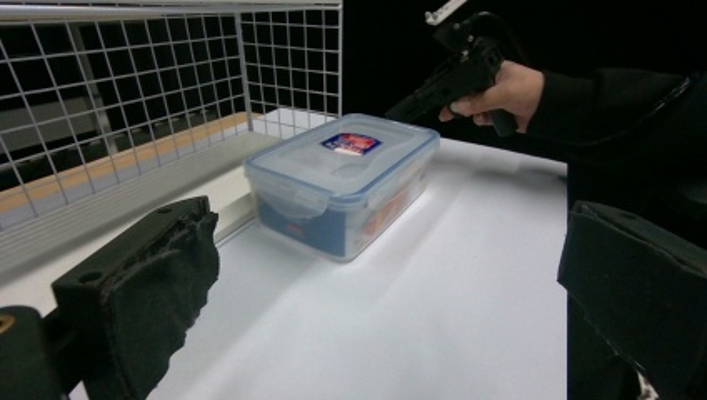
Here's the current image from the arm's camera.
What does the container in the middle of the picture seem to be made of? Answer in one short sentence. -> It seems to be made of clear plastic.
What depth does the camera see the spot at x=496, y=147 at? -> 591 millimeters
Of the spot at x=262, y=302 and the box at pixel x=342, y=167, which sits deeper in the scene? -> The box at pixel x=342, y=167
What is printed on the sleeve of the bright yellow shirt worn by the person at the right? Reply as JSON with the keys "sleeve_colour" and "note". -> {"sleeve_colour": "black", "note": "The sleeve at the right is black or very dark, not bright yellow, and no print can be seen on it."}
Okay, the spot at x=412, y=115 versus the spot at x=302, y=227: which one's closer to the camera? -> The spot at x=302, y=227
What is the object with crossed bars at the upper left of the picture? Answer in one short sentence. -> It is a white wire grid, like the side of a wire rack or basket.
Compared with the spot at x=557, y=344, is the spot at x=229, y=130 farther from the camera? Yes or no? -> Yes
